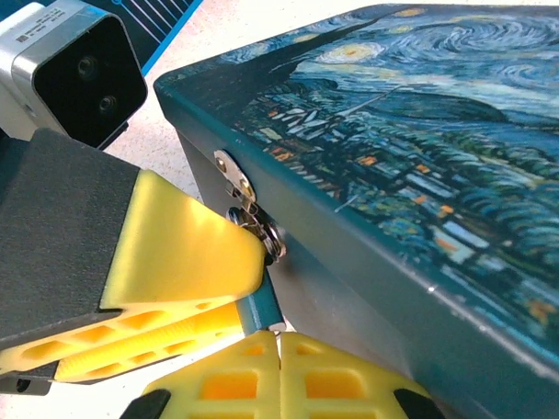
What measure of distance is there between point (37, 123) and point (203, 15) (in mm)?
529

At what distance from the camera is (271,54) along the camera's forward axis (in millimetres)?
144

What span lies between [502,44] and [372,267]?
95 mm

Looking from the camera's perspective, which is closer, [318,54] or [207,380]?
[207,380]

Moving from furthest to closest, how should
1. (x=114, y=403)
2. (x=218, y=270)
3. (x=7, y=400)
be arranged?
1. (x=7, y=400)
2. (x=114, y=403)
3. (x=218, y=270)

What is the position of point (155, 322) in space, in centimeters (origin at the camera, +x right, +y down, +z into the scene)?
(-2.9, 2.7, 8.4)

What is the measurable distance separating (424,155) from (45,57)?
12.3 cm

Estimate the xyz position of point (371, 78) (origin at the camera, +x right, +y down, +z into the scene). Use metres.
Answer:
(0.028, -0.040, 0.110)

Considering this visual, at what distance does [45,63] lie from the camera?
118 millimetres

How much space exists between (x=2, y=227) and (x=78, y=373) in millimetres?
46

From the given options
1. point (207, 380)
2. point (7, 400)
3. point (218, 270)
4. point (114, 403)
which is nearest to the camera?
point (207, 380)

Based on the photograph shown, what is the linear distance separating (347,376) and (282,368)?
0.013 m

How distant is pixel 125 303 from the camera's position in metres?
0.075

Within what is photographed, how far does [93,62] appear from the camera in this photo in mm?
130

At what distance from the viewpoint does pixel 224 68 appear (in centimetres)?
13.9

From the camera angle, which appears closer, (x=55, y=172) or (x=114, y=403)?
(x=55, y=172)

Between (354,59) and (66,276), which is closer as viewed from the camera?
(66,276)

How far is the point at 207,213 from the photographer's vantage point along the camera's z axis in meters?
0.093

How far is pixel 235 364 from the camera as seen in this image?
0.073 metres

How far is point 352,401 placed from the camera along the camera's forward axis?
0.195ft

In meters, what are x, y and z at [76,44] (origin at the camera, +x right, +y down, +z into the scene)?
(-0.070, -0.057, 0.124)

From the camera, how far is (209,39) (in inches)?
20.02
